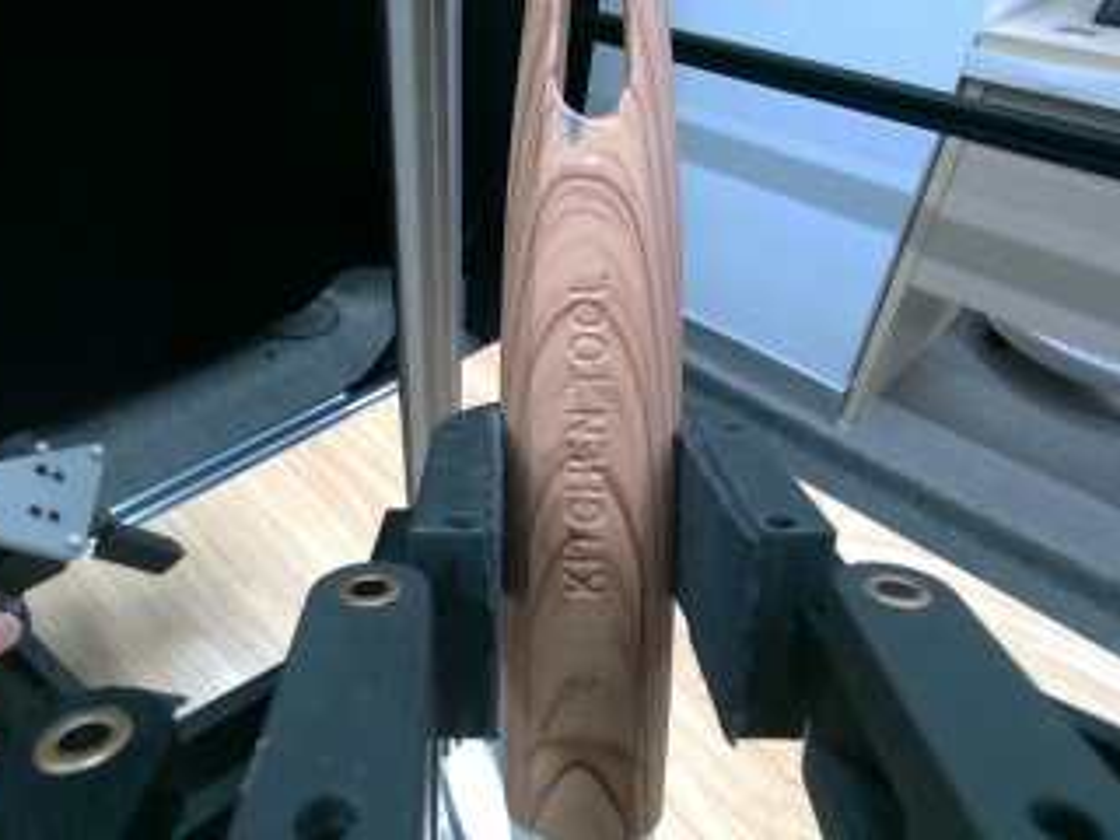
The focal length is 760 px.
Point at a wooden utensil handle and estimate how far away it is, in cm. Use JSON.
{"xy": [589, 306], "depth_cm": 9.2}
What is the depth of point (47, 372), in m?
1.314
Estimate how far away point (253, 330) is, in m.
1.618
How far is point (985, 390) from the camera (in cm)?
166.2
